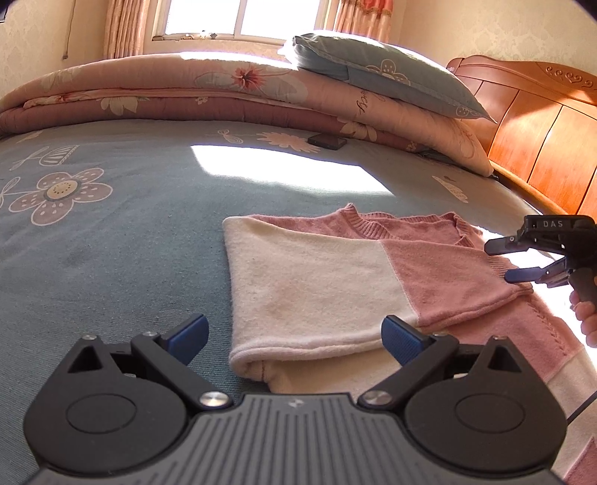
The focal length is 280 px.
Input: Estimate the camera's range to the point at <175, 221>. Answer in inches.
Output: 10.7 inches
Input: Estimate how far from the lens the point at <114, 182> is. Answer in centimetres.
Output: 32.0 centimetres
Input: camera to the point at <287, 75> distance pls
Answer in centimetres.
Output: 66.3 centimetres
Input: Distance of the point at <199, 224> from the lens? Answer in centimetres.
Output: 27.4 centimetres
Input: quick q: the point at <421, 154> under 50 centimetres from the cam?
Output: no
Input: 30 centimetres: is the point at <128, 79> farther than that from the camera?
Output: yes
